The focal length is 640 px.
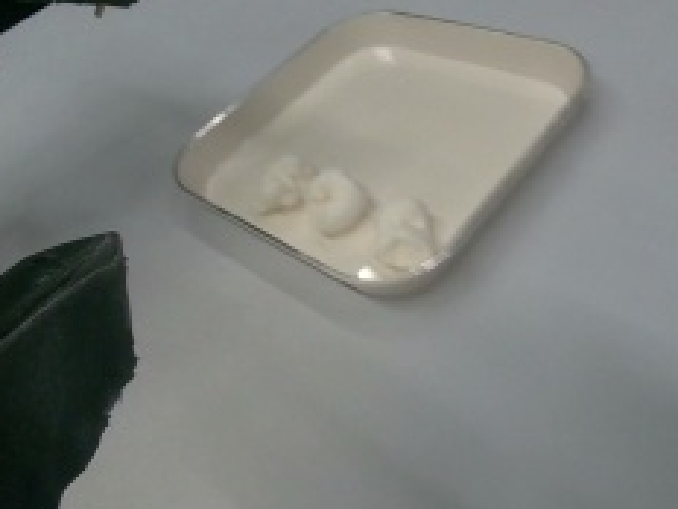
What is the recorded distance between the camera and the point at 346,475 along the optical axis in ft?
0.641

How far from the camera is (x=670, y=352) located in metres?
0.188

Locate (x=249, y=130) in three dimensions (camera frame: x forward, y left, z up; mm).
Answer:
(320, 44, 63)

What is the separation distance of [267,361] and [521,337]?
0.090 m

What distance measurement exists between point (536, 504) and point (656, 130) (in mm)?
159

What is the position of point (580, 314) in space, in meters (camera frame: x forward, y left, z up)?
(0.206, -0.080, -0.020)

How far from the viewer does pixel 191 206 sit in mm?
302

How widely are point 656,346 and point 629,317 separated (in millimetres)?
13

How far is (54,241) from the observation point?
31.6 cm

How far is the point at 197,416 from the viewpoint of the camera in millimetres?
226

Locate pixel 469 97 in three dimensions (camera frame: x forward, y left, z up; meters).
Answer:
(0.293, -0.061, 0.074)

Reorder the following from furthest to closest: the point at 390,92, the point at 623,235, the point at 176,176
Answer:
the point at 390,92 > the point at 176,176 > the point at 623,235

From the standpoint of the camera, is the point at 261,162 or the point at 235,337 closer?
the point at 235,337

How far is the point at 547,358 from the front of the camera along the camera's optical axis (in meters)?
0.200

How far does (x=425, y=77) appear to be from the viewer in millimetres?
314

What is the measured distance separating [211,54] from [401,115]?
159 millimetres

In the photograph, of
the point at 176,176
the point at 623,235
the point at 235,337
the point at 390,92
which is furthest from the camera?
the point at 390,92

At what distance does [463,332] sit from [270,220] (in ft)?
0.341

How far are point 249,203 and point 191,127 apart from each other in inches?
3.32

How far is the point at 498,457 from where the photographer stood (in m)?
0.185

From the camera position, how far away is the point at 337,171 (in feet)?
0.877

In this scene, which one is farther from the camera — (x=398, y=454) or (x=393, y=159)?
(x=393, y=159)

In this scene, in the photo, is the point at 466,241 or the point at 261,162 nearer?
the point at 466,241
